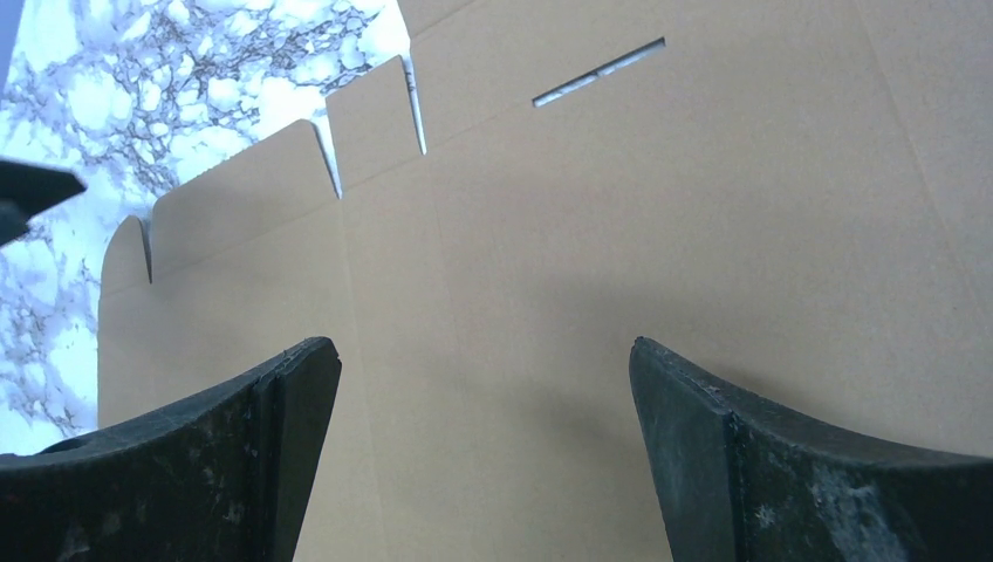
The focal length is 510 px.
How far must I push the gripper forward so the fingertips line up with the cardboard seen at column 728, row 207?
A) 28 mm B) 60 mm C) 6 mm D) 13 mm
B) 60 mm
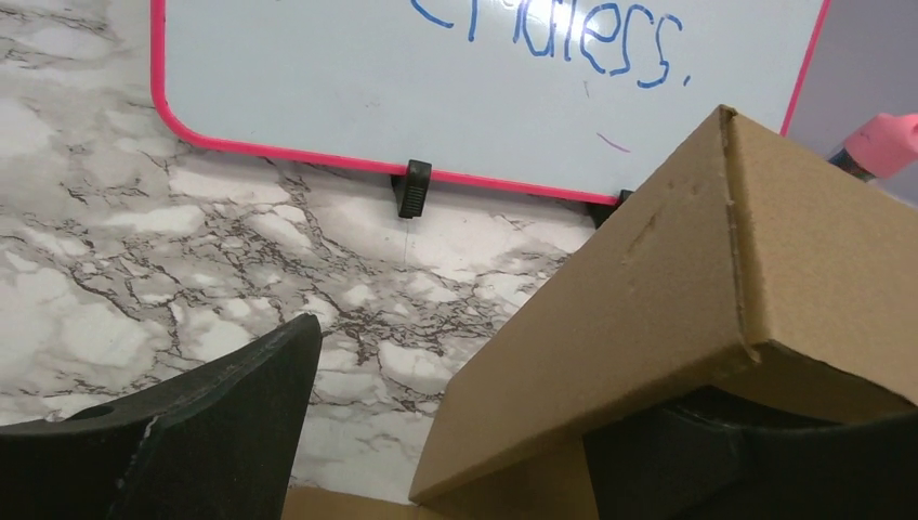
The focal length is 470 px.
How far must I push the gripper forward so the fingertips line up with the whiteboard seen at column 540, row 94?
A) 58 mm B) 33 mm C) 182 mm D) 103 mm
C) 182 mm
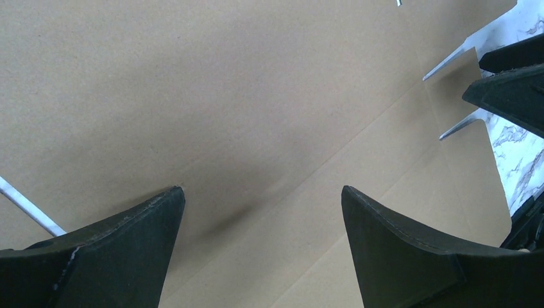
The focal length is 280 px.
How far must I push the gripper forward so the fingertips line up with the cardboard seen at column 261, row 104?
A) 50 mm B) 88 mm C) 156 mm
A) 50 mm
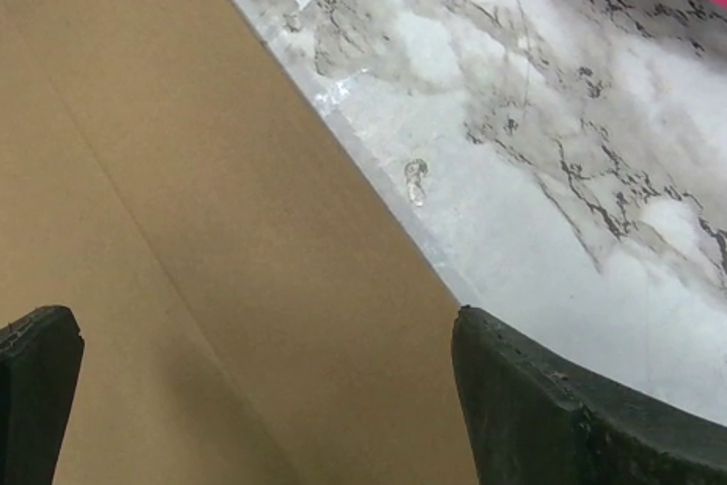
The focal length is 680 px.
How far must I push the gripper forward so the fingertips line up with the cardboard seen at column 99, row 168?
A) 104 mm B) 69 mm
B) 69 mm
